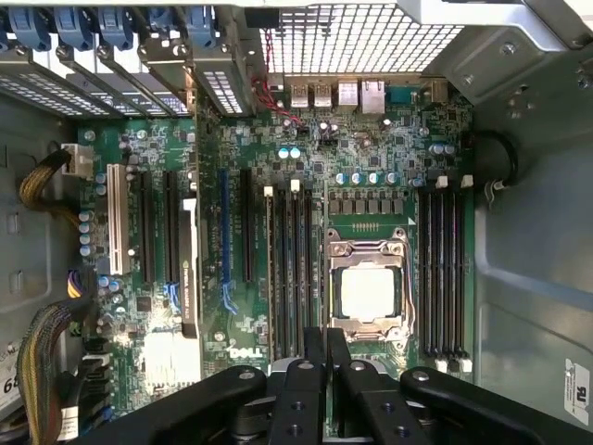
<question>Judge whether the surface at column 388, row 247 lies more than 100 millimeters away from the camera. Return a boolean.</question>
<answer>True</answer>
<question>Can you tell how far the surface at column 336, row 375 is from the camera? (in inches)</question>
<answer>4.3 inches</answer>
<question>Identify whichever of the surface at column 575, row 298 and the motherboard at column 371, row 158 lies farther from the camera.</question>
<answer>The motherboard at column 371, row 158</answer>
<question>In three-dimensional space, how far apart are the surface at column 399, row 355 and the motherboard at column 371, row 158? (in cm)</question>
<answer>16.5 centimeters</answer>
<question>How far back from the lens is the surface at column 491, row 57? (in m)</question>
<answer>0.196 meters</answer>
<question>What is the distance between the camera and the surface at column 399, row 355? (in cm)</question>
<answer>30.2 centimeters</answer>
